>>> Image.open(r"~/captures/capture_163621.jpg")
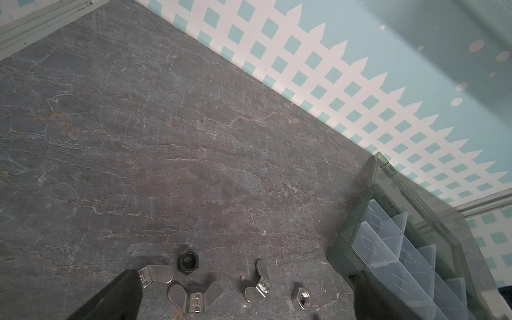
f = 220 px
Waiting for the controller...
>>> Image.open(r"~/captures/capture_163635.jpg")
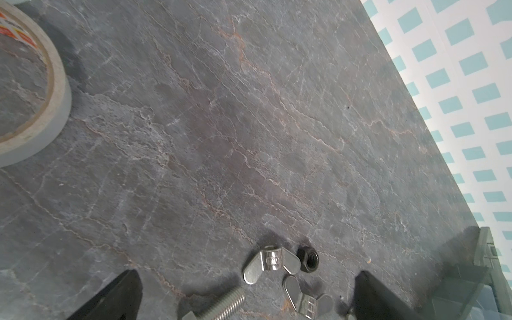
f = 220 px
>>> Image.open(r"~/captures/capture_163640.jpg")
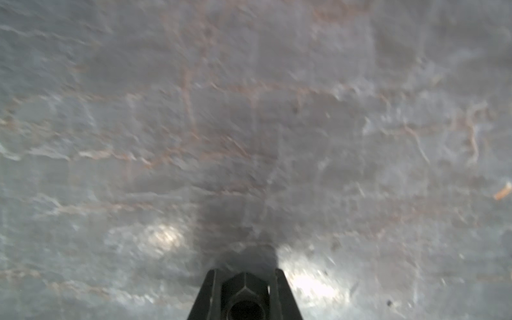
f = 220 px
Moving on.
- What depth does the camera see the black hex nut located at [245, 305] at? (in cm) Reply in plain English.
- 8.9 centimeters.
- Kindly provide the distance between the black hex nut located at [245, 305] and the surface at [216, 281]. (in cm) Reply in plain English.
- Around 1.6 centimeters.
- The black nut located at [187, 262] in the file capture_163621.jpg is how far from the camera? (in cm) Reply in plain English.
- Close to 24.1 centimeters.
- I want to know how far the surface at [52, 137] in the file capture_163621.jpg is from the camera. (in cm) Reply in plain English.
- About 23.4 centimeters.
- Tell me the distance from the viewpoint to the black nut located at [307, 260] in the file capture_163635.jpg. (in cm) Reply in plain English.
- 22.7 centimeters or so.
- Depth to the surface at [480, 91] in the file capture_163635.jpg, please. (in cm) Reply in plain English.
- 42.3 centimeters.
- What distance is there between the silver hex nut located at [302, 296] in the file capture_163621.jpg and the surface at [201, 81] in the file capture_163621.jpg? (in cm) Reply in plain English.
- The distance is about 37.1 centimeters.
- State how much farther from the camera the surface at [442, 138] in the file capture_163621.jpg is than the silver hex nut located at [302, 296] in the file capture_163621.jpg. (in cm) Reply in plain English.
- By about 31.5 centimeters.
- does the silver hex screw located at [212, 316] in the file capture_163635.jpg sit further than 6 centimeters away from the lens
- yep
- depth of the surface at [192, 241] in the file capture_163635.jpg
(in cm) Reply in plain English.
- 16.9 centimeters or so.
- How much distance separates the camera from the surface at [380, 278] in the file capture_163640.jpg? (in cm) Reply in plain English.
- About 10.3 centimeters from the camera.
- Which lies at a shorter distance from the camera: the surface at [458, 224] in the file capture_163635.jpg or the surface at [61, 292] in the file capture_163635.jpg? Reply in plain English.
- Should be the surface at [61, 292] in the file capture_163635.jpg.
